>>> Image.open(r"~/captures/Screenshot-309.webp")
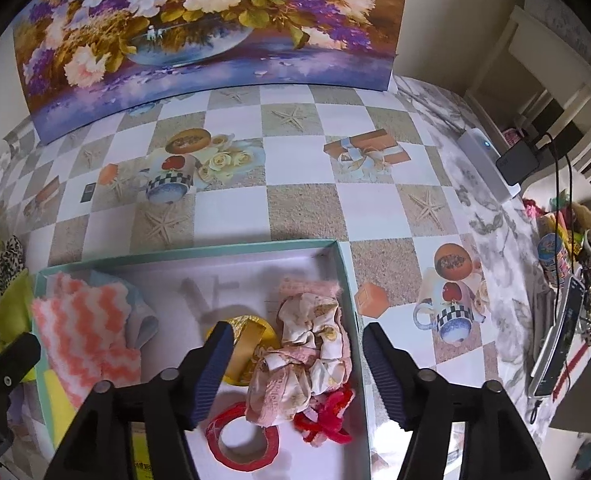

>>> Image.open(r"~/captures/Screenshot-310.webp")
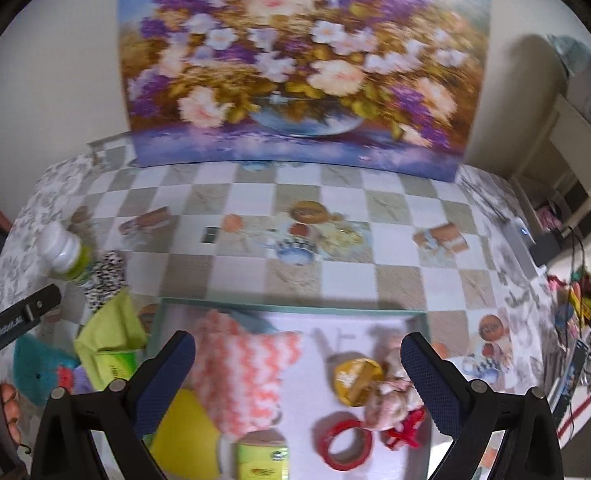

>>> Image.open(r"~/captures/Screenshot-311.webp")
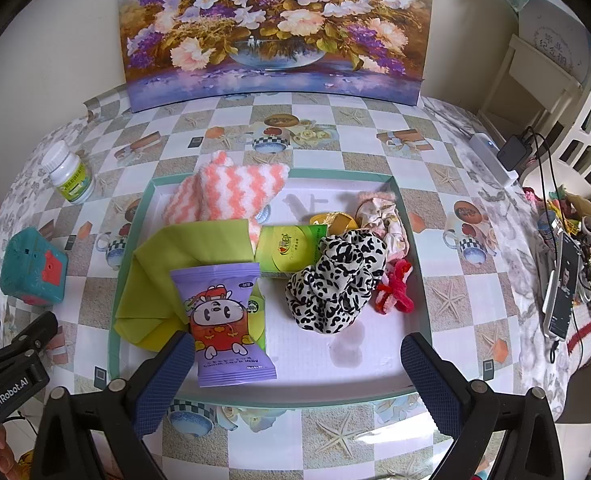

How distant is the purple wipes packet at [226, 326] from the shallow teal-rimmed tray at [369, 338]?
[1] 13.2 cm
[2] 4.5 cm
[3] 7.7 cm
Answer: 1
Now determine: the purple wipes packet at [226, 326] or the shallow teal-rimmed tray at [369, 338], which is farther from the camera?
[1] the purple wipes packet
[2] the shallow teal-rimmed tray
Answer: 2
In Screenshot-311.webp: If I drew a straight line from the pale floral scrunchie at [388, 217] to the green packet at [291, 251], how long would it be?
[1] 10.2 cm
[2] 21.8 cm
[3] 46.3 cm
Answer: 1
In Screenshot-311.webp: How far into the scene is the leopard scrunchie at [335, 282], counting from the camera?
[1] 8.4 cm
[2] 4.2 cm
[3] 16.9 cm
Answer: 3
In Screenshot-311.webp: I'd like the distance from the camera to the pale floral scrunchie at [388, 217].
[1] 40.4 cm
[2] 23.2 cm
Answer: 2
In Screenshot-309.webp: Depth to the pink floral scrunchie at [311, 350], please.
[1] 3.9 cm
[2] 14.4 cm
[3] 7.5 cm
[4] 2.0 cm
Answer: 2
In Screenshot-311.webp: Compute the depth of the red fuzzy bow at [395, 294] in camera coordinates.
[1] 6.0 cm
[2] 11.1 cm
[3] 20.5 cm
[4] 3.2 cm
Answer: 3
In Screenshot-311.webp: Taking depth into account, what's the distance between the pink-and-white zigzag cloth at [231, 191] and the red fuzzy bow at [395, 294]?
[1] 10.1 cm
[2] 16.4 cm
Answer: 2
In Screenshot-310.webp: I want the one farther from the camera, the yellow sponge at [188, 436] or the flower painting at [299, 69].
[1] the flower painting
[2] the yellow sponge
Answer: 1
